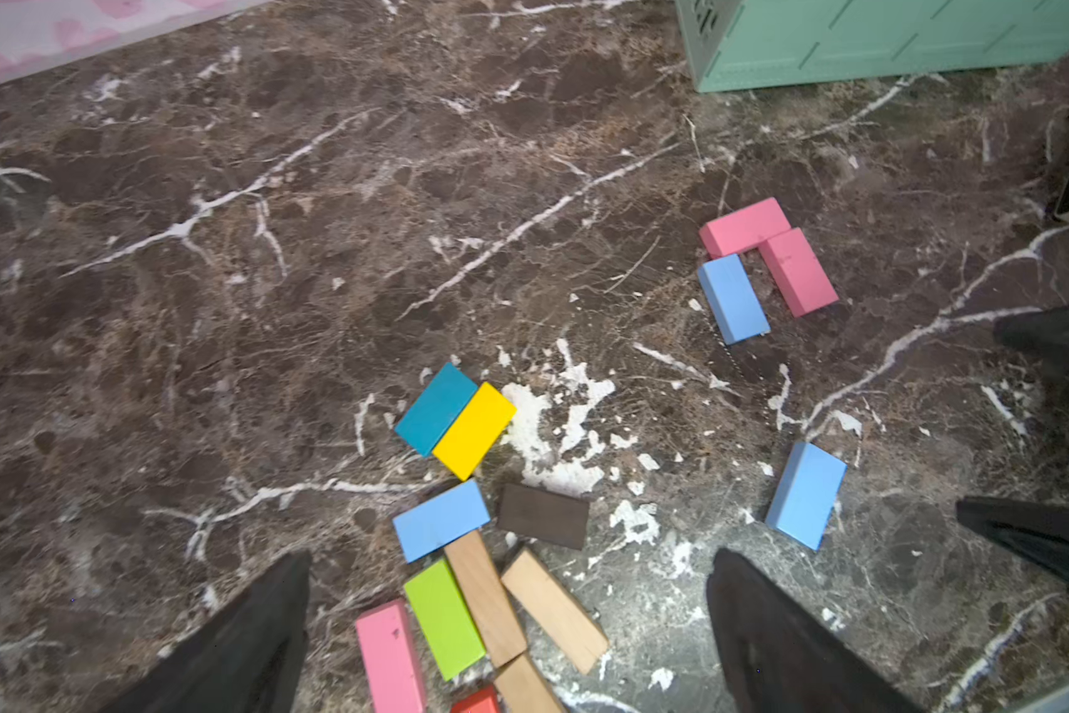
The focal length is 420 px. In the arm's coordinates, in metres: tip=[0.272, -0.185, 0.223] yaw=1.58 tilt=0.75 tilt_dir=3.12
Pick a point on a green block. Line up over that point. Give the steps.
Green block: pixel (442, 618)
Going straight down, the gripper lands at: (500, 502)
Gap right in the image ≈ -0.037 m
Gap up in the image ≈ -0.066 m
Image right, in the arm's axes = (cos(yaw), sin(yaw)) = (cos(1.58), sin(1.58)) = (-0.009, 1.000)
Image up, in the arm's axes = (-sin(yaw), cos(yaw)) = (-1.000, -0.009)
Move = gap right * image right + gap up * image up = -0.037 * (-0.009, 1.000) + (-0.066) * (-1.000, -0.009) = (0.066, -0.036) m
Goal = tip + move = (0.272, -0.185) + (0.066, -0.036) = (0.338, -0.221) m
Length of the move = sqrt(0.066^2 + (-0.036)^2) = 0.075 m
Lined up before the move (within 0.02 m)? 0.075 >= 0.02, so no
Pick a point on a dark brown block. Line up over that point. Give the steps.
Dark brown block: pixel (544, 516)
Going straight down, the gripper lands at: (500, 502)
Gap right in the image ≈ 0.030 m
Gap up in the image ≈ -0.008 m
Image right, in the arm's axes = (cos(yaw), sin(yaw)) = (cos(1.58), sin(1.58)) = (-0.009, 1.000)
Image up, in the arm's axes = (-sin(yaw), cos(yaw)) = (-1.000, -0.009)
Move = gap right * image right + gap up * image up = 0.030 * (-0.009, 1.000) + (-0.008) * (-1.000, -0.009) = (0.008, 0.030) m
Goal = tip + move = (0.272, -0.185) + (0.008, 0.030) = (0.280, -0.155) m
Length of the move = sqrt(0.008^2 + 0.030^2) = 0.031 m
Lined up before the move (within 0.02 m)? 0.031 >= 0.02, so no
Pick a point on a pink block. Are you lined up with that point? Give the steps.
Pink block: pixel (390, 657)
Going straight down, the gripper lands at: (500, 502)
Gap right in the image ≈ -0.069 m
Gap up in the image ≈ -0.087 m
Image right, in the arm's axes = (cos(yaw), sin(yaw)) = (cos(1.58), sin(1.58)) = (-0.009, 1.000)
Image up, in the arm's axes = (-sin(yaw), cos(yaw)) = (-1.000, -0.009)
Move = gap right * image right + gap up * image up = -0.069 * (-0.009, 1.000) + (-0.087) * (-1.000, -0.009) = (0.088, -0.068) m
Goal = tip + move = (0.272, -0.185) + (0.088, -0.068) = (0.360, -0.253) m
Length of the move = sqrt(0.088^2 + (-0.068)^2) = 0.111 m
Lined up (within 0.02 m)? 0.111 >= 0.02, so no
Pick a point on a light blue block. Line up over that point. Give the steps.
Light blue block: pixel (440, 520)
Going straight down, the gripper lands at: (500, 502)
Gap right in the image ≈ -0.041 m
Gap up in the image ≈ -0.011 m
Image right, in the arm's axes = (cos(yaw), sin(yaw)) = (cos(1.58), sin(1.58)) = (-0.009, 1.000)
Image up, in the arm's axes = (-sin(yaw), cos(yaw)) = (-1.000, -0.009)
Move = gap right * image right + gap up * image up = -0.041 * (-0.009, 1.000) + (-0.011) * (-1.000, -0.009) = (0.011, -0.041) m
Goal = tip + move = (0.272, -0.185) + (0.011, -0.041) = (0.283, -0.226) m
Length of the move = sqrt(0.011^2 + (-0.041)^2) = 0.042 m
Lined up before the move (within 0.02 m)? 0.042 >= 0.02, so no
